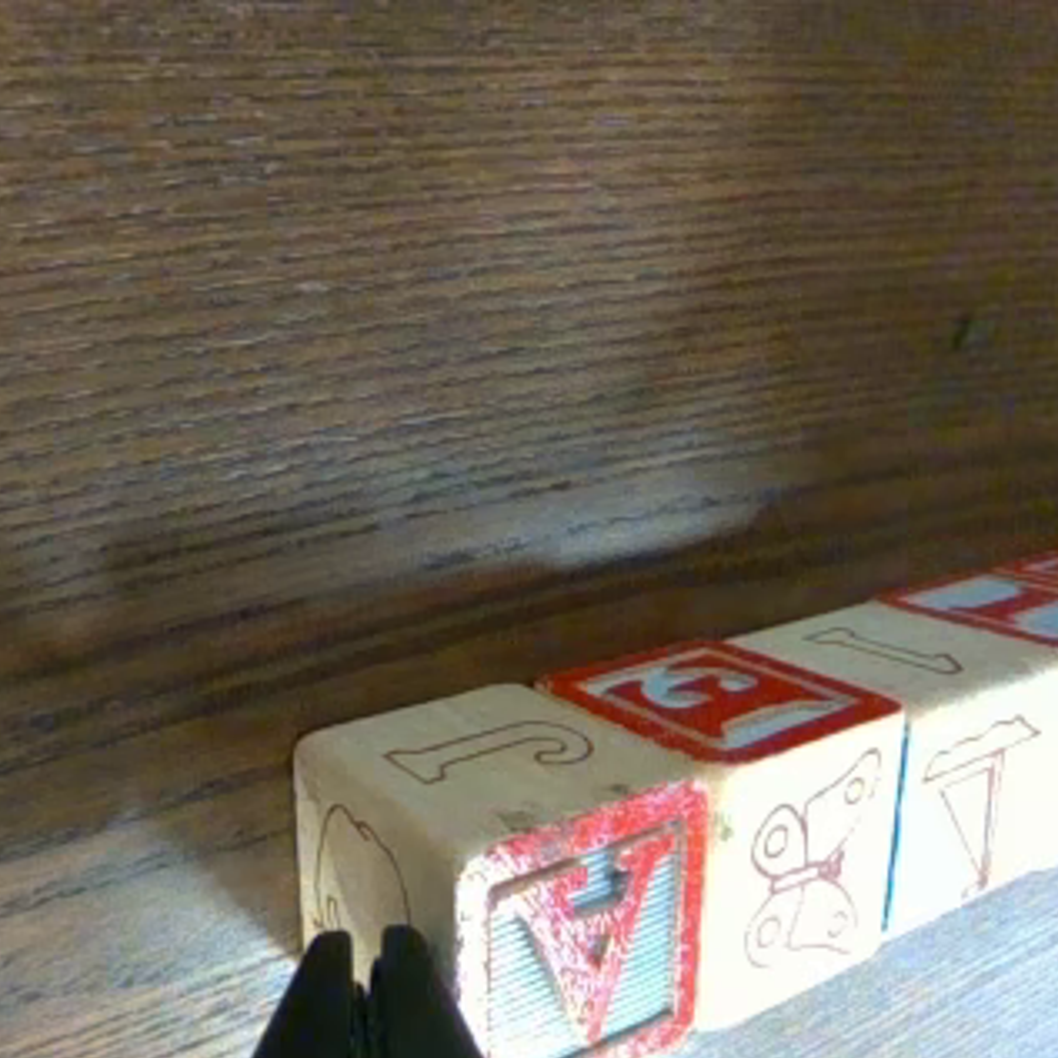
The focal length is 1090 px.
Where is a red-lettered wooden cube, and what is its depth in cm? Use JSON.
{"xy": [785, 735], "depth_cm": 11.0}
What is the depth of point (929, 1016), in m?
0.193
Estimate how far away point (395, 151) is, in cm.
10.6
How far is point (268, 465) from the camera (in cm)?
10.6
